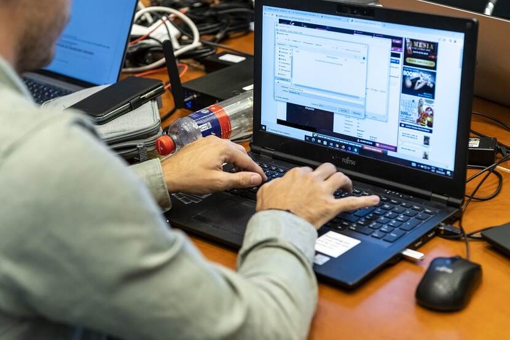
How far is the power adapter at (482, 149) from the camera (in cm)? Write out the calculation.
Edge pixels: (482, 136), (482, 166)
True size across the view ≈ 6.0 cm
Size in the image = 166 - 136 = 30 px
Focal length ≈ 660 px
Depth = focal length · true size / size in the image = 660 · 6.0 / 30 = 132.0 cm
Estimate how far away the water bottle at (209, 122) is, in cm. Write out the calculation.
Edge pixels: (155, 148), (253, 111)
True size across the view ≈ 23.4 cm
Size in the image = √((253 - 155)² + (148 - 111)²) = 105 px
Depth = focal length · true size / size in the image = 660 · 23.4 / 105 = 147.1 cm
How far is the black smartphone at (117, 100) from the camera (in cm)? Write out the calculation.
Edge pixels: (69, 107), (164, 89)
True size across the view ≈ 21.6 cm
Size in the image = √((164 - 69)² + (107 - 89)²) = 97 px
Depth = focal length · true size / size in the image = 660 · 21.6 / 97 = 147.0 cm
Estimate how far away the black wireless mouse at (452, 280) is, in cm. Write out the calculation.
Edge pixels: (418, 284), (480, 284)
True size across the view ≈ 8.6 cm
Size in the image = 480 - 418 = 62 px
Depth = focal length · true size / size in the image = 660 · 8.6 / 62 = 91.5 cm
